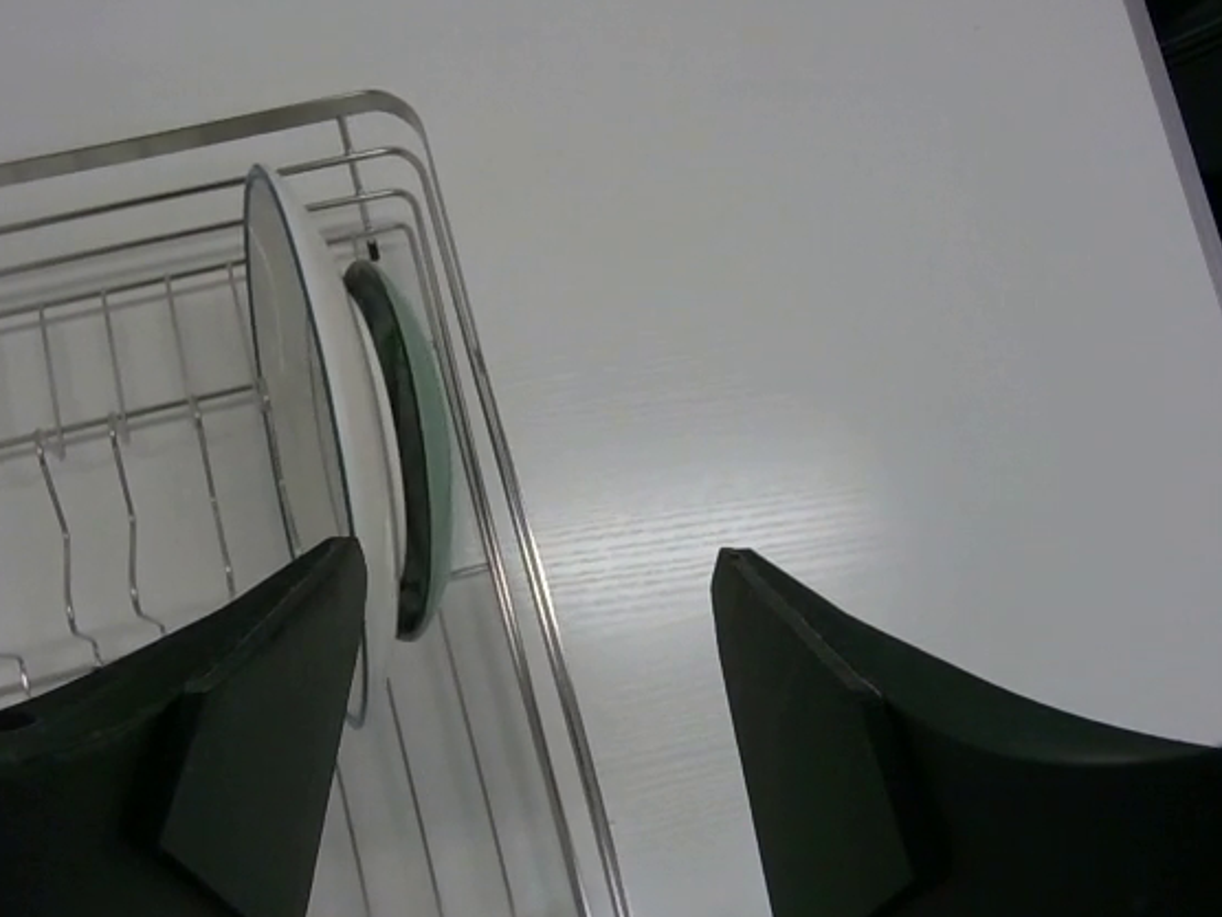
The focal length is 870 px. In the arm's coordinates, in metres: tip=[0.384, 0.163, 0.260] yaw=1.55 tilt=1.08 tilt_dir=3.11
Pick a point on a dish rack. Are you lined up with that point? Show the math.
Dish rack: at (51, 473)
Spot straight below the gripper: (520, 615)
Offset right in the image ≈ -0.223 m
Offset up in the image ≈ 0.065 m
Image right, in the arm's axes = (cos(yaw), sin(yaw)) = (cos(1.55), sin(1.55)) = (0.021, 1.000)
Image up, in the arm's axes = (-sin(yaw), cos(yaw)) = (-1.000, 0.021)
Move = offset right · image right + offset up · image up = -0.223 · (0.021, 1.000) + 0.065 · (-1.000, 0.021) = (-0.070, -0.222) m
New position = tip + move = (0.384, 0.163) + (-0.070, -0.222) = (0.314, -0.059) m
Length of the move = √((-0.070)² + (-0.222)²) = 0.233 m
Lined up (within 0.02 m)? 0.233 ≥ 0.02, so no
